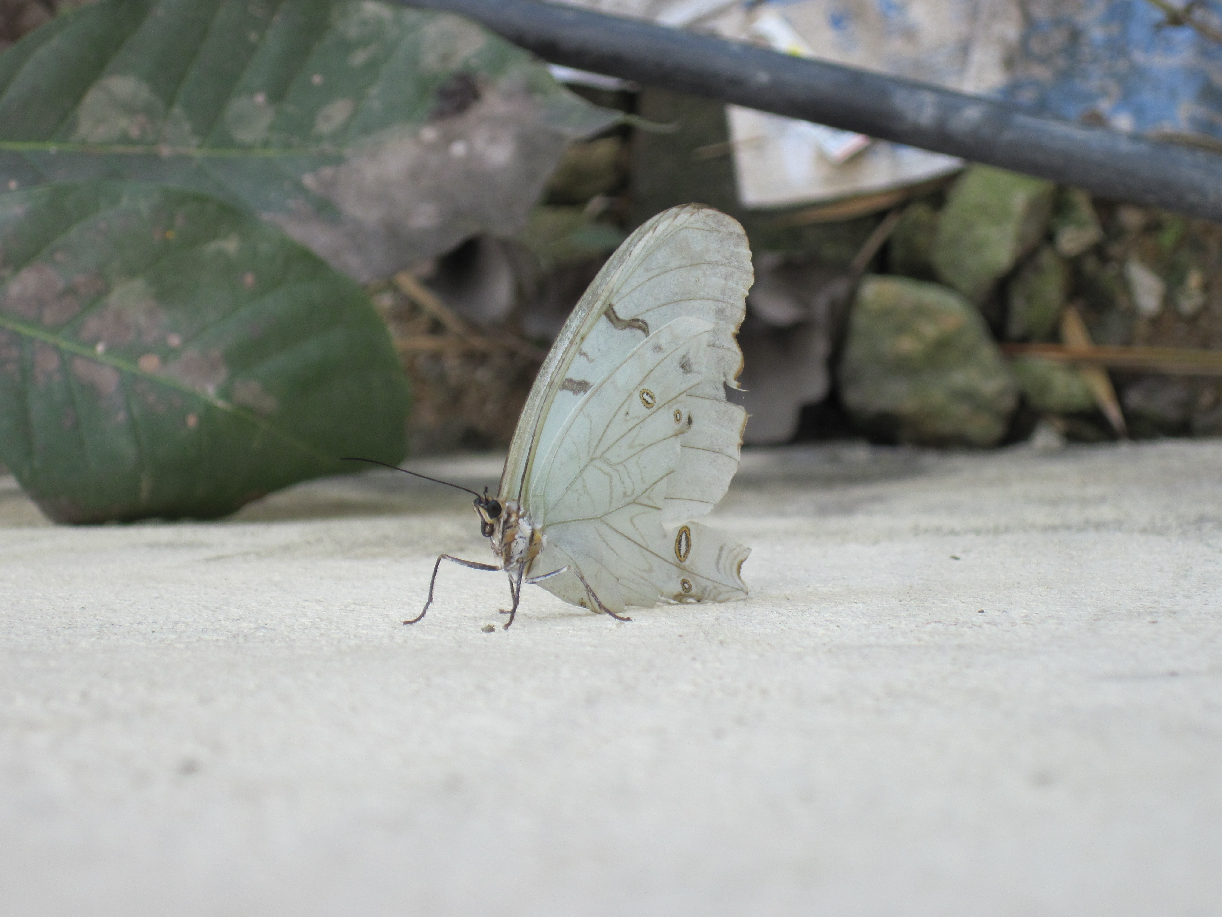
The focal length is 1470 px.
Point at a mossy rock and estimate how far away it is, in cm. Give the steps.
Location: (924, 367)
Opposite edges: (853, 302), (1001, 439)
Size in the image = √((1001 − 853)² + (439 − 302)²) = 202 px
Real size ≈ 6.6 cm
Depth = focal length × real size / size in the image = 1470 × 6.6 / 202 = 48.0 cm
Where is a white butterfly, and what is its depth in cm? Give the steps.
Location: (631, 432)
Opposite edges: (576, 604), (704, 208)
Size in the image = √((704 − 576)² + (604 − 208)²) = 416 px
Real size ≈ 7.1 cm
Depth = focal length × real size / size in the image = 1470 × 7.1 / 416 = 25.1 cm
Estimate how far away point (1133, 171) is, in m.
0.301
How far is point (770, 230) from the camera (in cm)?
51.3
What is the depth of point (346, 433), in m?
0.320
